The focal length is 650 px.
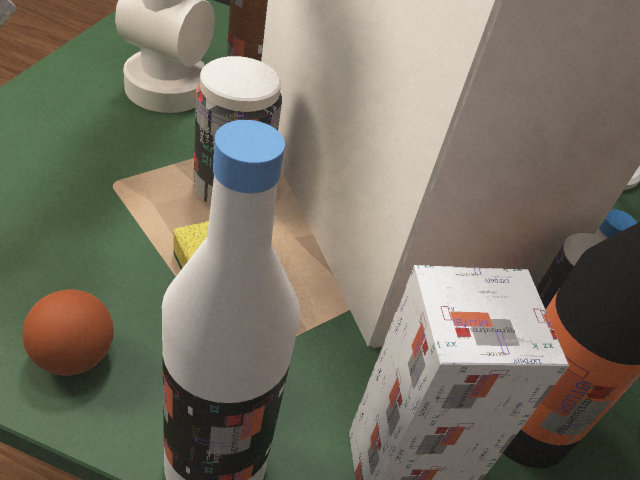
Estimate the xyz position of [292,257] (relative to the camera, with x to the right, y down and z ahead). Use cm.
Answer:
(-2.8, 1.8, 64.8)

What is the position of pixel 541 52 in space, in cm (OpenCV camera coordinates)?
(13.5, -11.4, 39.4)

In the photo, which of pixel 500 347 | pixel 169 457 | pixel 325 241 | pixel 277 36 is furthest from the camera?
pixel 277 36

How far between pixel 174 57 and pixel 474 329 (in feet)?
1.70

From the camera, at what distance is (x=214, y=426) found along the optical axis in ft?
1.23

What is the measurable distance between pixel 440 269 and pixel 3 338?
1.211 ft

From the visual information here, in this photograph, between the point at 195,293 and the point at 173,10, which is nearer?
the point at 195,293

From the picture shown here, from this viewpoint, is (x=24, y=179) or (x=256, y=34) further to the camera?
(x=256, y=34)

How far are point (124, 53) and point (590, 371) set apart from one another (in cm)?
70.1

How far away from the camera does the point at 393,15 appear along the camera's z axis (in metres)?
0.46

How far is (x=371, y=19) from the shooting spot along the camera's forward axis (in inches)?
19.33

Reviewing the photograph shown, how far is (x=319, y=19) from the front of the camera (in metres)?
0.58

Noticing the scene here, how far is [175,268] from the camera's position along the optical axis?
0.61m

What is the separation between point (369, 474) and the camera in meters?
0.46

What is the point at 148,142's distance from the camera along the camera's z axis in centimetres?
73.8

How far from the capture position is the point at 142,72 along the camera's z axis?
30.45 inches

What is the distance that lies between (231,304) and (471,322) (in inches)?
5.27
